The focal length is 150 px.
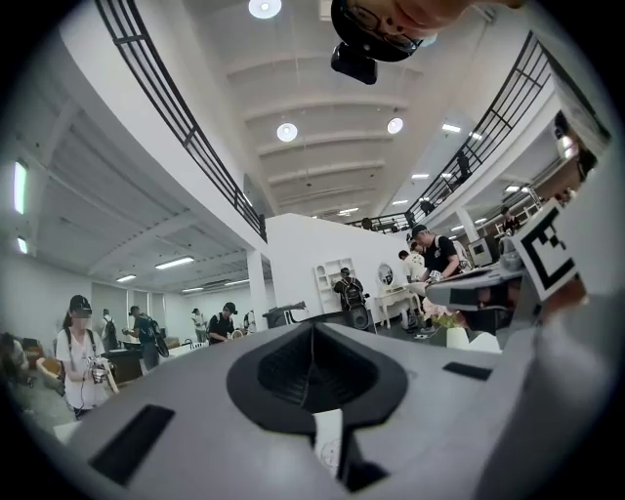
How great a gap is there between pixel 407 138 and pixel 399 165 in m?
1.31

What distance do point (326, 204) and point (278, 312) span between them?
24.027 feet

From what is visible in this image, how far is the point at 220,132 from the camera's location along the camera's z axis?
259.9cm

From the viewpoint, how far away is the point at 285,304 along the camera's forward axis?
11.952ft

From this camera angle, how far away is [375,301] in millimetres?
3517

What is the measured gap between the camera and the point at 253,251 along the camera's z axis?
3.14 m

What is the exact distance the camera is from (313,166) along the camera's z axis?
594.3 cm

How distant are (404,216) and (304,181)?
4.96 m

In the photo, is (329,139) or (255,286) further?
(329,139)

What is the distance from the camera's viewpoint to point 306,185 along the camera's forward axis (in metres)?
6.75

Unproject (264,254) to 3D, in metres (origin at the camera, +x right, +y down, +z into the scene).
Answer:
(-1.199, 0.108, 3.621)

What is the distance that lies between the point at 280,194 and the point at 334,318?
22.595 feet

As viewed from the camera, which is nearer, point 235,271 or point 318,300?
point 318,300

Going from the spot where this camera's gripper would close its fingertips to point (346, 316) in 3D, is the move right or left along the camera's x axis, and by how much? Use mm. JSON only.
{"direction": "right", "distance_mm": 284}

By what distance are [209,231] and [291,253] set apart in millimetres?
2116

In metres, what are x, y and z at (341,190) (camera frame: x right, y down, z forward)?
(1.569, -3.162, 7.488)

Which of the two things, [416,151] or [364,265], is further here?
[416,151]

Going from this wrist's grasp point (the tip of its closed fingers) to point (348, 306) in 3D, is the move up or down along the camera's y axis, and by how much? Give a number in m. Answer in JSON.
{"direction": "down", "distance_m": 1.074}

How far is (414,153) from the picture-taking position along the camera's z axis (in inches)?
186.69

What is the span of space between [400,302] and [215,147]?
567.9cm

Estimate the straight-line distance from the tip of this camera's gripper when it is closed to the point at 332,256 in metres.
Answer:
3.84

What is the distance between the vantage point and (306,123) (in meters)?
4.14

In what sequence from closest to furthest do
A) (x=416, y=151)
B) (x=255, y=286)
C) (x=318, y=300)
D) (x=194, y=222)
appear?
(x=194, y=222), (x=255, y=286), (x=318, y=300), (x=416, y=151)

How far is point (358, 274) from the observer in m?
3.73

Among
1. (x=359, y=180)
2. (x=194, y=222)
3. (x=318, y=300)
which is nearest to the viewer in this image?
(x=194, y=222)

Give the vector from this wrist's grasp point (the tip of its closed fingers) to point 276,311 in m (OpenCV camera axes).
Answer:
(-0.596, 0.974, 2.242)

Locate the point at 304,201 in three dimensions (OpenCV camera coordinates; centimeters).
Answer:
(-41.4, -263.7, 779.5)
